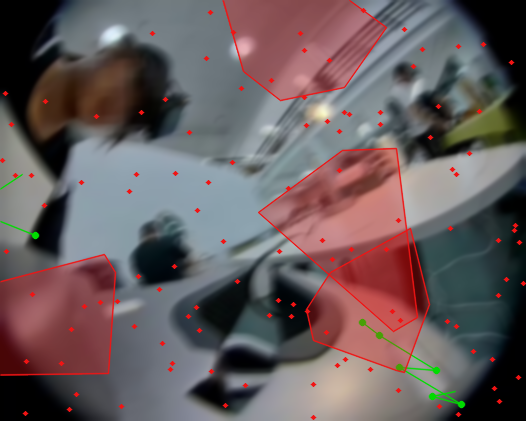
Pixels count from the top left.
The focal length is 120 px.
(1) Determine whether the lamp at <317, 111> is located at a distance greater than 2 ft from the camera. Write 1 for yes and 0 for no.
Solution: 0
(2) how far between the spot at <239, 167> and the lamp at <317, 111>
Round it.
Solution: approx 16 ft
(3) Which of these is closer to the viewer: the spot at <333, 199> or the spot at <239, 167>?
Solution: The nearer one is the spot at <333, 199>.
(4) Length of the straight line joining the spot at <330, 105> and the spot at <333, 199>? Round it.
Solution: About 10 ft, straight-line.
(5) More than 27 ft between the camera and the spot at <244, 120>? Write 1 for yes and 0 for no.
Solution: 0
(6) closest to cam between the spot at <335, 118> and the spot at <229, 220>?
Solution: The spot at <229, 220>, I think.
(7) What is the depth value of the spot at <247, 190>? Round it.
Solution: It's roughly 8 ft from the lens.
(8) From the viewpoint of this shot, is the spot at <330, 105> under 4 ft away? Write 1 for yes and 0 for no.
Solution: 0
